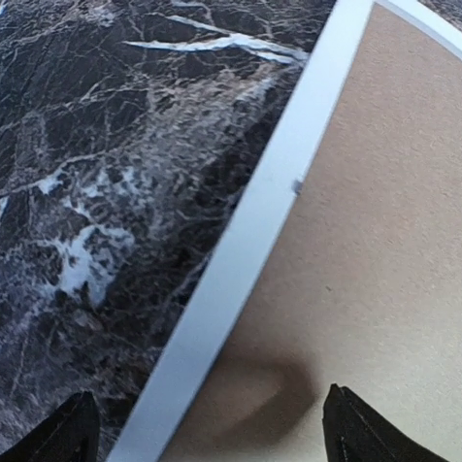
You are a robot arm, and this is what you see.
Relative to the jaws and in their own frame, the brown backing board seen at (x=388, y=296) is 69 millimetres right, 18 millimetres up and 33 millimetres forward.
